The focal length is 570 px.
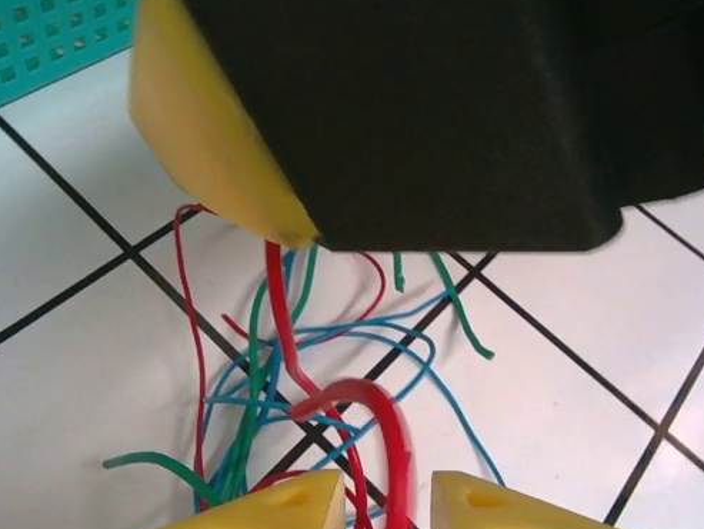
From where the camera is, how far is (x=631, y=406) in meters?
0.224

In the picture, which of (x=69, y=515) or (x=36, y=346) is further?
(x=36, y=346)

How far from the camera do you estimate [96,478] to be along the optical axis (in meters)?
0.179

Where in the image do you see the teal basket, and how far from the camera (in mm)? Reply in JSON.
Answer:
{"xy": [12, 16], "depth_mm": 209}

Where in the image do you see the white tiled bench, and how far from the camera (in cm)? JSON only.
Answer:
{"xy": [26, 416], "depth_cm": 18.6}

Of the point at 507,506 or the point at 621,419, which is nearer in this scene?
the point at 507,506

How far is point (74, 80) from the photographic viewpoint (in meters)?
0.262

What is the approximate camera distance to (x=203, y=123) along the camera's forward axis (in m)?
0.068

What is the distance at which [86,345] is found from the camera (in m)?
0.201

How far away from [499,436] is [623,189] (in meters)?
0.161

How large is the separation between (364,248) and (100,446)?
154 millimetres

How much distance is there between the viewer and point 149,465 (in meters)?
0.184

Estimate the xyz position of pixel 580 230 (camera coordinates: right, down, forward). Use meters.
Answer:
(0.025, -0.004, 0.062)

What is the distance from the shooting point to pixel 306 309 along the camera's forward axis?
22.2cm

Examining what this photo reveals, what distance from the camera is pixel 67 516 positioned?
6.80 inches

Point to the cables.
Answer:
[302, 409]

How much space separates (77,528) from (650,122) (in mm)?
187

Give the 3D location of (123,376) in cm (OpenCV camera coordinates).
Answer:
(-7.9, 3.9, 19.7)

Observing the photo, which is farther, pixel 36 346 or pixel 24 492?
pixel 36 346
